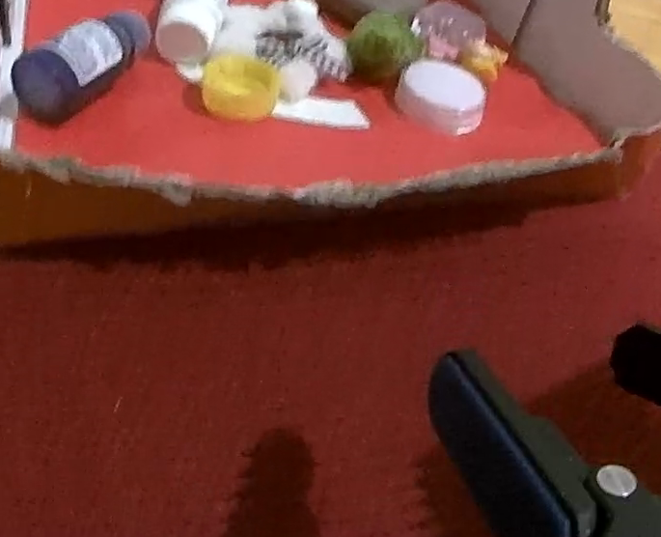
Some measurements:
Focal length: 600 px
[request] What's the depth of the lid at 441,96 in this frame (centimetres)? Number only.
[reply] 23.7
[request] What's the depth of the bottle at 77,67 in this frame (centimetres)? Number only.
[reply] 17.7
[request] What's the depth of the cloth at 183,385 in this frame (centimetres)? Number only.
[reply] 15.1
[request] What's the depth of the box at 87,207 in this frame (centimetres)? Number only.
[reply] 14.0
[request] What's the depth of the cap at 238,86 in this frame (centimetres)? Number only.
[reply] 21.2
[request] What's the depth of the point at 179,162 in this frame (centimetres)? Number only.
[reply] 19.0
